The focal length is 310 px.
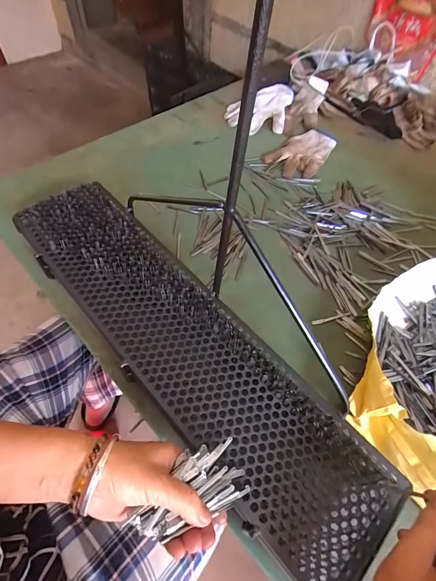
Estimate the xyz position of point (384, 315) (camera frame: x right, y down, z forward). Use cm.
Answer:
(25.3, 3.7, 47.5)

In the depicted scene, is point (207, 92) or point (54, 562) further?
point (207, 92)

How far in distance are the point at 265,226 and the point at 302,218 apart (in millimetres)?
76

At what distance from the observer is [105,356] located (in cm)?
43.9

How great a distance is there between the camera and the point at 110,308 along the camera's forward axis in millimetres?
407

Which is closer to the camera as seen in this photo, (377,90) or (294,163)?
(294,163)

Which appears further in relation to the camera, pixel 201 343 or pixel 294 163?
pixel 294 163

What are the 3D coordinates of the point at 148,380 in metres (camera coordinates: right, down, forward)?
(-0.079, 0.103, 0.358)

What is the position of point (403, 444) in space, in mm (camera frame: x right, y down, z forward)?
(220, 182, 372)

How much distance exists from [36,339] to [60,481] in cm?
32.3

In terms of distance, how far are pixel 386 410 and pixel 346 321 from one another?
165 millimetres

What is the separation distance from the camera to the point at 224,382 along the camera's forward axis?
36.4 centimetres

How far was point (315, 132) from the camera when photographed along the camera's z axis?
76.2 cm

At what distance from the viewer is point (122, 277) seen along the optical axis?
0.429m

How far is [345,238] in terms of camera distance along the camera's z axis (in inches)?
23.59

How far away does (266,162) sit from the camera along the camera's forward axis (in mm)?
704

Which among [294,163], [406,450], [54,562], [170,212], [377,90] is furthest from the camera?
[377,90]

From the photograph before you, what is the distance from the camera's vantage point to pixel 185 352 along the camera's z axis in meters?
0.381

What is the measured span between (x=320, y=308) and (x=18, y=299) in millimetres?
1112

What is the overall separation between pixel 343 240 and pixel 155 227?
1.178ft

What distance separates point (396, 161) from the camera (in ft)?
2.350

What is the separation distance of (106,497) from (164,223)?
0.455 m

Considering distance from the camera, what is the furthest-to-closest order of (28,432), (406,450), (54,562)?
(406,450)
(54,562)
(28,432)
